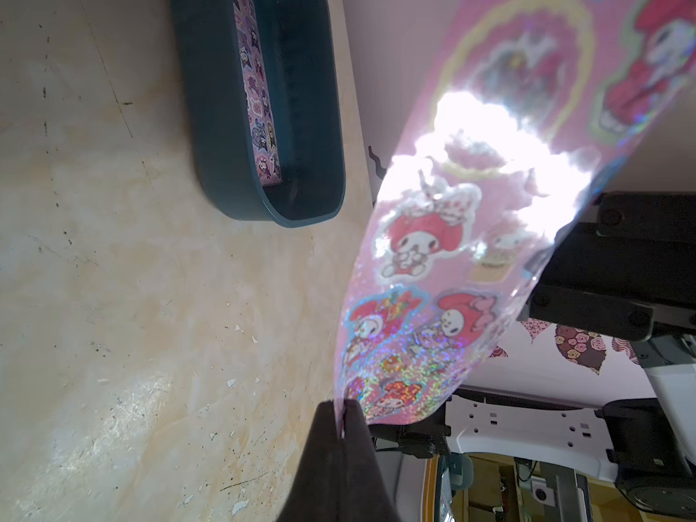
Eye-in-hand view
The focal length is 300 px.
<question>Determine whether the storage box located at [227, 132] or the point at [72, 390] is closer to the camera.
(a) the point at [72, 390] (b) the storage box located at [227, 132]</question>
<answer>a</answer>
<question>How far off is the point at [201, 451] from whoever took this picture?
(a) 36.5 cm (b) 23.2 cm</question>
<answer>b</answer>
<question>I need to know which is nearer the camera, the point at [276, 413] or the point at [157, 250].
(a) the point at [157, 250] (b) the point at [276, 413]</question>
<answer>a</answer>
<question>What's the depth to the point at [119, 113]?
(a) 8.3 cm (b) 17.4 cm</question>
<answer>b</answer>
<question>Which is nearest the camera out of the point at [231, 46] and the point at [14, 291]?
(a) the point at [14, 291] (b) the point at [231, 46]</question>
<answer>a</answer>
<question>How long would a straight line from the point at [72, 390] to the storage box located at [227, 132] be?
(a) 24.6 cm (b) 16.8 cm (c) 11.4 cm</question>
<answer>b</answer>
